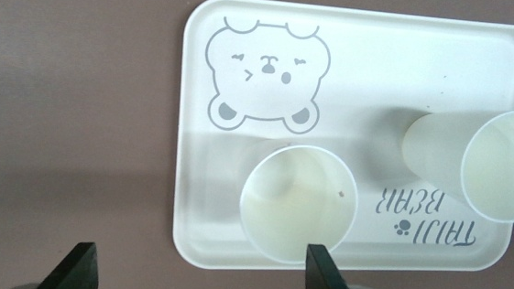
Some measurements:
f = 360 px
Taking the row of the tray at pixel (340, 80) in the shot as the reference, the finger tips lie below it.
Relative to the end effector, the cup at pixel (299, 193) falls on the right.
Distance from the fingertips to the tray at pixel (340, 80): 20.1 centimetres.
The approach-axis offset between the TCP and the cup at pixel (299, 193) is 14.0 centimetres.
